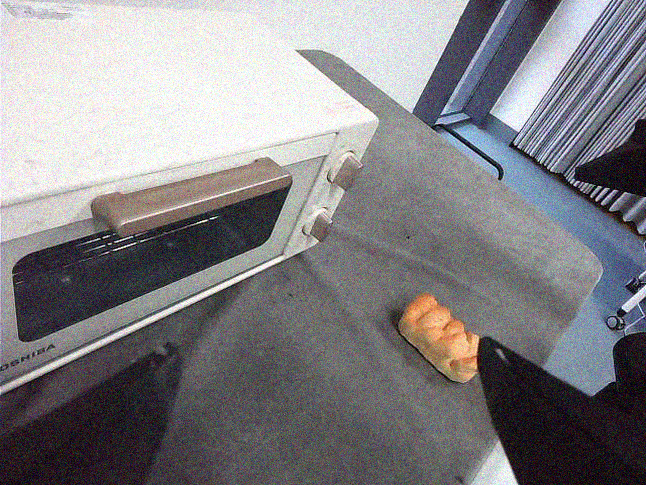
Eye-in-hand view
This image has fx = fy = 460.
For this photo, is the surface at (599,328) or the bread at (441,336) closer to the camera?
Of the surface at (599,328) and the bread at (441,336), the shallower in depth is the bread at (441,336).
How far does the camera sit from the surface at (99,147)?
Looking through the camera, the surface at (99,147) is about 26.4 cm away.
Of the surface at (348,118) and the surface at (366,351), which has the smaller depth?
Comparing the surface at (348,118) with the surface at (366,351), the nearer to the camera is the surface at (348,118).
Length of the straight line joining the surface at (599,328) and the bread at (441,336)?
The bread at (441,336) lies at a distance from the surface at (599,328) of about 217.4 cm.
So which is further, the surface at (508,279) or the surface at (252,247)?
Of the two, the surface at (508,279) and the surface at (252,247), the farther is the surface at (508,279).
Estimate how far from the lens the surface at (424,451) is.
In camera coordinates, the surface at (424,451) has a depth of 44.4 cm.
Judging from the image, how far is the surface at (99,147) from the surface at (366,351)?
The surface at (366,351) lies at a distance from the surface at (99,147) of about 34.3 cm.
